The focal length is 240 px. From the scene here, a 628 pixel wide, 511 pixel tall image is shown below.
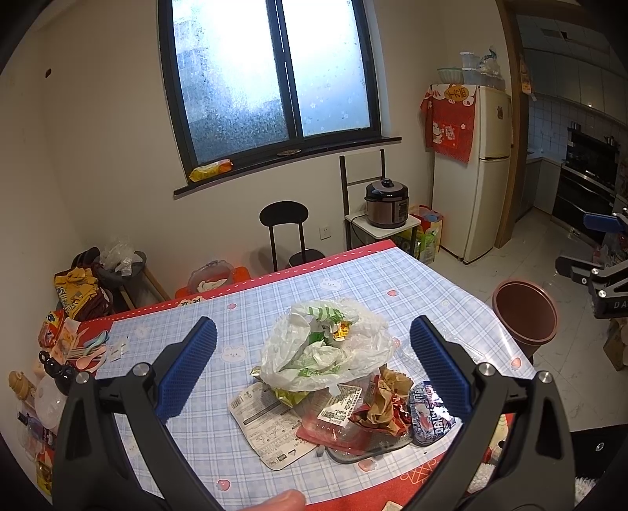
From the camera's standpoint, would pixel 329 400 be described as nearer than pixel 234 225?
Yes

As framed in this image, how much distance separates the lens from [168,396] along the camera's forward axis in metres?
0.06

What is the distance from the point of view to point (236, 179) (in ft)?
4.31

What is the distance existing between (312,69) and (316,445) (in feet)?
6.04

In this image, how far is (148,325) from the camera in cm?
62.5

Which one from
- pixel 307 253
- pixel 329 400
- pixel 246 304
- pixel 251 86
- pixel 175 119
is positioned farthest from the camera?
pixel 307 253

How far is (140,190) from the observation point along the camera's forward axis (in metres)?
1.07

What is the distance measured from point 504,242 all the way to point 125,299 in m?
3.07

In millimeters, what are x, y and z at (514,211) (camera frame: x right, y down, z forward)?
(1935, -396, 1732)

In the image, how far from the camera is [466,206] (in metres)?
1.56

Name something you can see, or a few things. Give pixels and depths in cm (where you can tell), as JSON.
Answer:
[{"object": "red-lidded clear box", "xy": [334, 421]}, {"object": "flat printed wrapper", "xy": [263, 421], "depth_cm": 38.5}, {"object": "blue snack packet", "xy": [430, 413]}, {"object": "checked tablecloth", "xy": [251, 311], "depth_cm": 65.1}, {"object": "white plastic bag", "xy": [326, 346], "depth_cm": 40.9}]

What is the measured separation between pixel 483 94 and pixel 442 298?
142.4 cm

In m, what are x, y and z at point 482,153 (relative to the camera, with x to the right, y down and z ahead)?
(1.135, -0.672, 1.249)

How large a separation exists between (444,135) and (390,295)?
1.50 meters

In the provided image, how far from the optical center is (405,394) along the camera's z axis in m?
0.38

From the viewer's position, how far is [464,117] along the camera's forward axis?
1.24 metres

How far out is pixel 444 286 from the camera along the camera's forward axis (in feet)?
1.96

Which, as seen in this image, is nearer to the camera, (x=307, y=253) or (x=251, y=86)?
(x=251, y=86)
